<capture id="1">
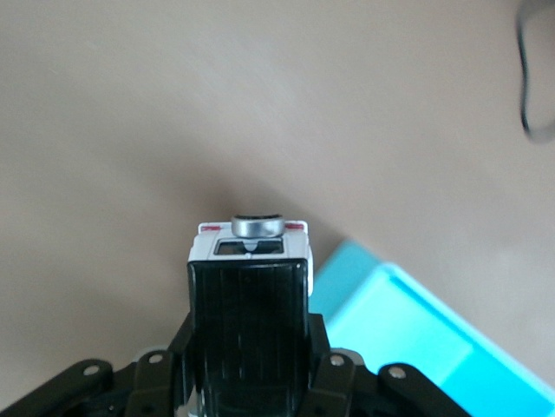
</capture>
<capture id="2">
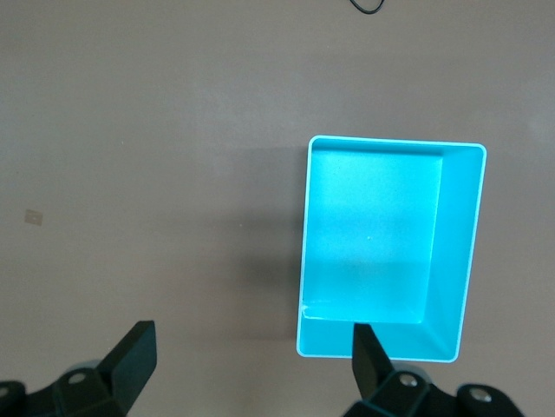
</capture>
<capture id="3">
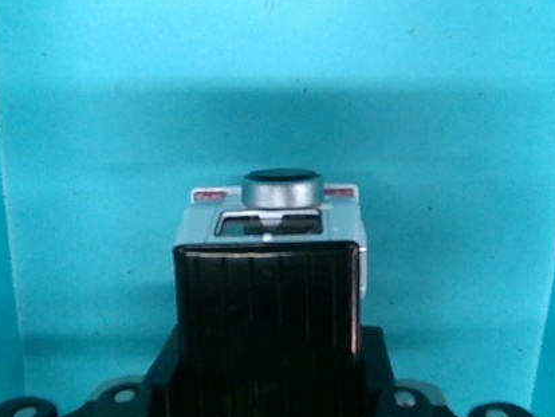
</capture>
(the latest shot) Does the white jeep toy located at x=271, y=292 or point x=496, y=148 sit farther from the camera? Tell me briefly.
Probably point x=496, y=148.

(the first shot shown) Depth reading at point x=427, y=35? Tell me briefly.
Around 12.6 inches.

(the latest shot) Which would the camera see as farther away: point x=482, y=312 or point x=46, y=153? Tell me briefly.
Looks like point x=482, y=312.

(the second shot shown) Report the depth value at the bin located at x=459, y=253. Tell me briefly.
Somewhere near 19.5 inches.

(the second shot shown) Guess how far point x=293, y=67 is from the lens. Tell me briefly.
About 20.7 inches from the camera.

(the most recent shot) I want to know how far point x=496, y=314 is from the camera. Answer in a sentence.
I'd say 8.5 inches.

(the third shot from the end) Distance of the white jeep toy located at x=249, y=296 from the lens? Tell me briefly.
Somewhere near 5.0 inches.

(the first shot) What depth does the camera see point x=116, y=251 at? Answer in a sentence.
The camera is 13.1 inches from point x=116, y=251.

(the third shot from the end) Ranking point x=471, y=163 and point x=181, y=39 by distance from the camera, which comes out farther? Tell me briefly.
Probably point x=471, y=163.

